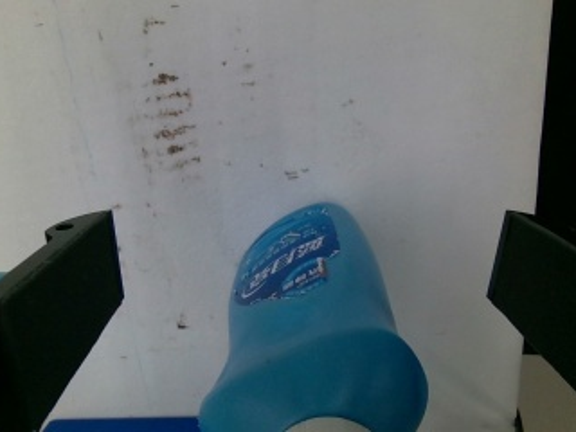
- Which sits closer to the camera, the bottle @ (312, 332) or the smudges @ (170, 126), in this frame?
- The bottle.
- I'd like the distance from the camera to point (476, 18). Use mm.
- 243 millimeters.
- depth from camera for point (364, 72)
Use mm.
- 252 millimeters.
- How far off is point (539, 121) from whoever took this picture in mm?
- 260 millimeters.
